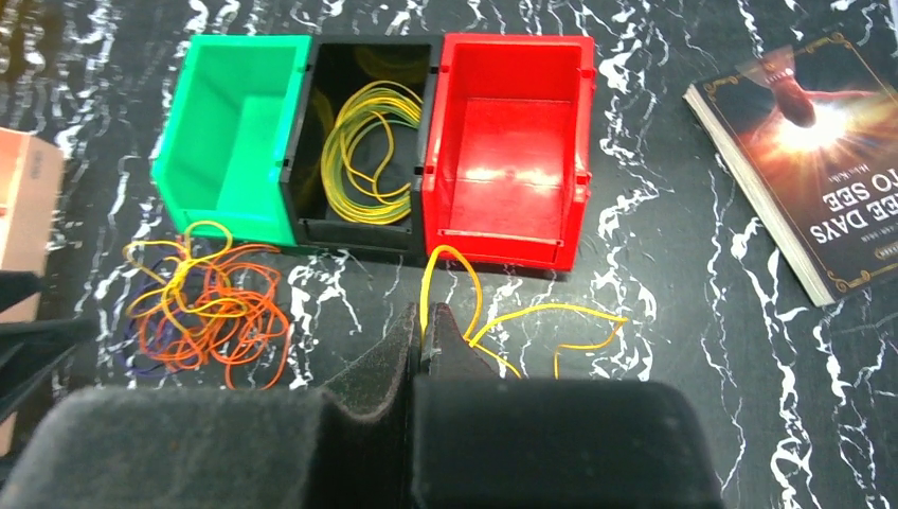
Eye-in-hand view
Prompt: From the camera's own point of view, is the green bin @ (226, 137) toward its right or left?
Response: left

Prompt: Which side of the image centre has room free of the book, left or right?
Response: left

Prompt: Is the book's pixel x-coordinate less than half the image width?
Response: no

